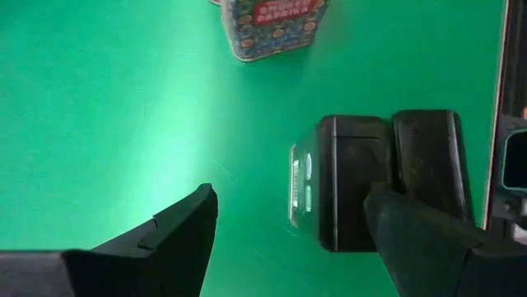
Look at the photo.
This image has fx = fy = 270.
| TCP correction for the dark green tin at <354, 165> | 1 inch right, 0 inches up |
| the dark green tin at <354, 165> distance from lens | 4 inches |
